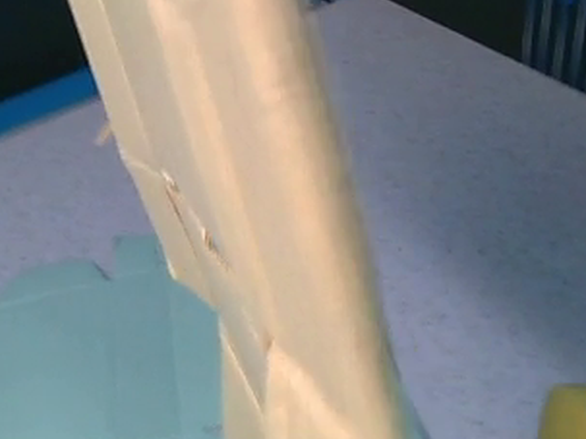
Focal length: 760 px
the point at (35,399) vs the point at (393,221) closest: The point at (35,399)
farther from lens, the point at (438,6) or the point at (523,354): The point at (438,6)
the point at (273,45) camera range: 6 centimeters
